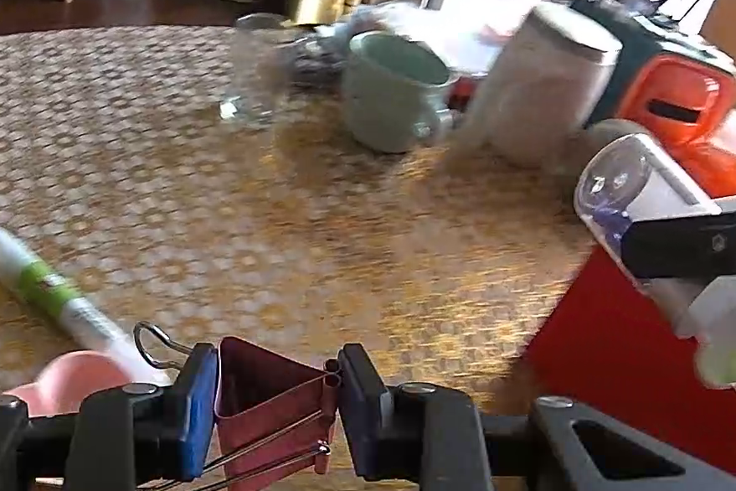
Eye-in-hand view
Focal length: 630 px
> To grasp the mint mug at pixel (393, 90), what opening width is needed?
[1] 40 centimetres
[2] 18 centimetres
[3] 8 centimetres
3
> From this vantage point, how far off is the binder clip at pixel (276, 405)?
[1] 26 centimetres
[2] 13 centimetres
2
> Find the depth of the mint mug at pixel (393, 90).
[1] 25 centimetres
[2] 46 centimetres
2
